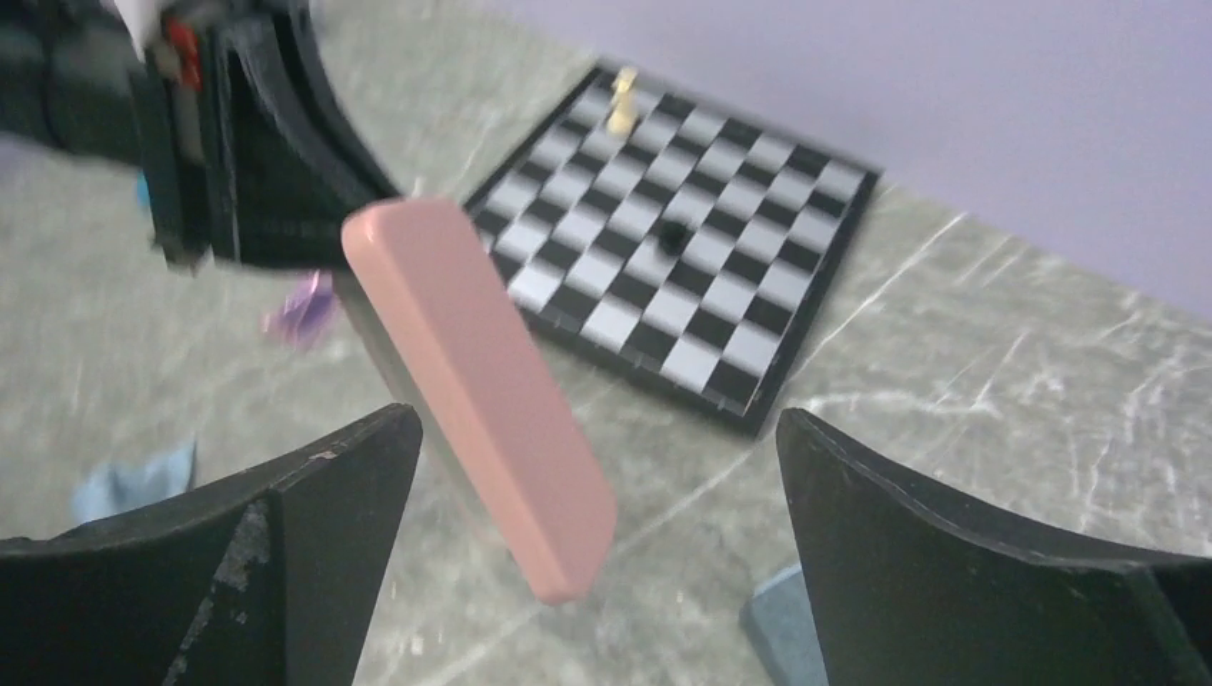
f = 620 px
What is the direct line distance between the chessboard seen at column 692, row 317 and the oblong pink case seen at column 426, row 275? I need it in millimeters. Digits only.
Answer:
312
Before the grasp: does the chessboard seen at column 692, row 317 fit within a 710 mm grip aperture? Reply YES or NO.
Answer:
YES.
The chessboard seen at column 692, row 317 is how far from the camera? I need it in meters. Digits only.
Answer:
0.503
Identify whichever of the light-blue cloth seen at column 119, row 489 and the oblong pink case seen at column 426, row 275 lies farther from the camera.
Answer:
light-blue cloth
